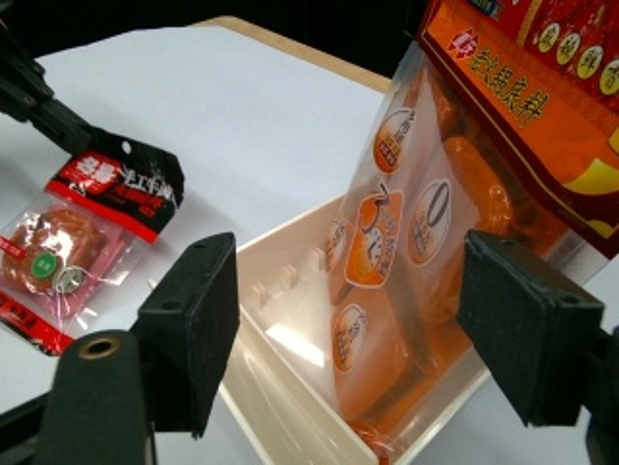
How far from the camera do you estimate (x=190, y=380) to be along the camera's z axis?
70 mm

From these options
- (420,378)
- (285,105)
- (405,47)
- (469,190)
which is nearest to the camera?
(469,190)

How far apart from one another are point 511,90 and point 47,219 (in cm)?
30.5

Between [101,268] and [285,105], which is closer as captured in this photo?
[101,268]

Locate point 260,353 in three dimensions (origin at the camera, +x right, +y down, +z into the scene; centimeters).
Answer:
(-2.8, 6.9, 24.0)

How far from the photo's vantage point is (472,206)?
0.454 ft

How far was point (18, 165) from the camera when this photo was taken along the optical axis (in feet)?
1.28

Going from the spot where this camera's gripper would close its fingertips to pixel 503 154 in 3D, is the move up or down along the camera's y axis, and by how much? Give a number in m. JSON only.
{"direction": "up", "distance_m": 0.032}

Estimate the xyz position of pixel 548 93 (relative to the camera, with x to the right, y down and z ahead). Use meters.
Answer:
(0.073, -0.042, 0.127)

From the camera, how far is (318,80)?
20.86 inches

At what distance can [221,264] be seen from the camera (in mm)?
87

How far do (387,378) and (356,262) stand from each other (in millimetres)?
66

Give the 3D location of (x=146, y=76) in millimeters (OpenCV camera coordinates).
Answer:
(-204, -195, 526)

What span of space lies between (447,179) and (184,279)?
113mm

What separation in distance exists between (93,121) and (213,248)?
16.85 inches

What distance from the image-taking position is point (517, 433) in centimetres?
23.1

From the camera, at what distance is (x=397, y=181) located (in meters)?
0.21

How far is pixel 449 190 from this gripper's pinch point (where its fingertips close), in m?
0.06

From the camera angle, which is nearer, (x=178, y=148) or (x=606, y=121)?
(x=606, y=121)

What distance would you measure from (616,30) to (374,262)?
13.1 centimetres

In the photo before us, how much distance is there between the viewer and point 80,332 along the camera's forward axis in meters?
0.26

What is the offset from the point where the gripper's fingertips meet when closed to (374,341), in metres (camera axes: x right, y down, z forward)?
(0.019, 0.044, 0.080)

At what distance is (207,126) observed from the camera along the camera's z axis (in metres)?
0.45

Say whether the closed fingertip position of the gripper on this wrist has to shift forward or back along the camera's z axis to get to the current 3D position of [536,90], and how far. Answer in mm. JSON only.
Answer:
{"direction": "forward", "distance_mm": 20}

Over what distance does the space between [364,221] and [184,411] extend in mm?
174

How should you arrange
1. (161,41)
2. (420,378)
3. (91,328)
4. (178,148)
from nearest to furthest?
(420,378) → (91,328) → (178,148) → (161,41)

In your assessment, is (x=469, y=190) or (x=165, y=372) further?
(x=469, y=190)
